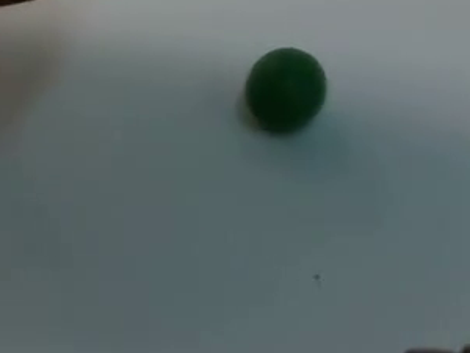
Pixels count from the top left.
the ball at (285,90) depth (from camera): 19 inches
